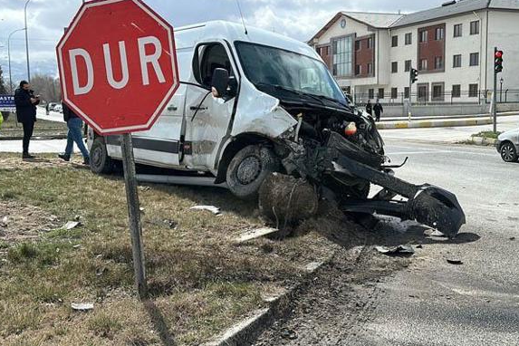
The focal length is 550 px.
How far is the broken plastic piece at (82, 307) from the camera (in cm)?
377.5
